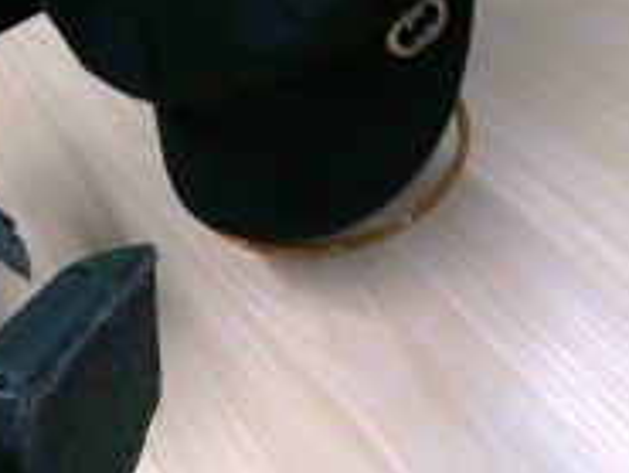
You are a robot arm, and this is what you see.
**Question:** Is distance camera to the small gold emblem seen at (413, 25) smaller than 20 centimetres? Answer in JSON.
**Answer:** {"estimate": false}

**Question:** Estimate the distance between the camera and the surface at (1, 382). In cm, please. Answer in JSON.
**Answer:** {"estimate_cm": 6.7}

**Question:** What's nearer the camera in this picture, the surface at (144, 18) or the surface at (222, 454)? Answer in JSON.
**Answer:** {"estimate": "surface at (144, 18)"}

**Question:** the depth at the surface at (589, 239) in cm? Answer in JSON.
**Answer:** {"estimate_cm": 33.6}

